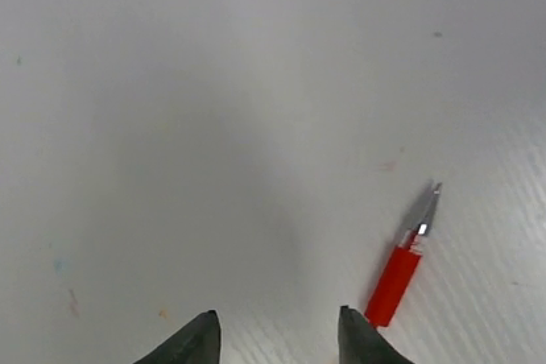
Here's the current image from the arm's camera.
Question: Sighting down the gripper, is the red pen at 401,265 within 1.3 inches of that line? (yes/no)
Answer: no

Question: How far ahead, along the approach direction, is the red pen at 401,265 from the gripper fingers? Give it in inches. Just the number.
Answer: 1.4

